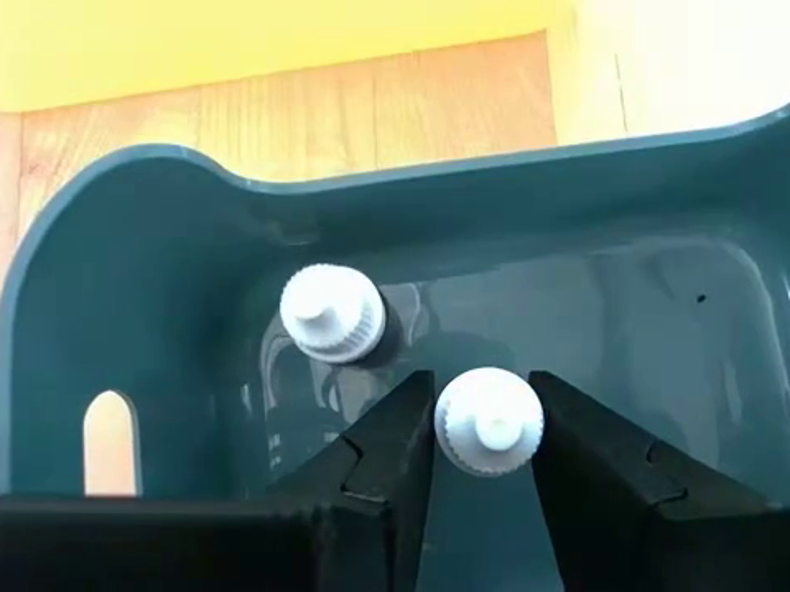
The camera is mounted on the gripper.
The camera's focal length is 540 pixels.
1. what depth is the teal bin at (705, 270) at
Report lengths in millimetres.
Around 130 millimetres.
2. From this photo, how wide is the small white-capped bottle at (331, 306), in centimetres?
About 1.9 centimetres across.
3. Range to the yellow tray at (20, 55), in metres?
It's 0.117 metres away.
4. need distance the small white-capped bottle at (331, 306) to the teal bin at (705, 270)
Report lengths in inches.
Looks like 3.7 inches.
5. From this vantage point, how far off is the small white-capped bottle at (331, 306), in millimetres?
That's 86 millimetres.
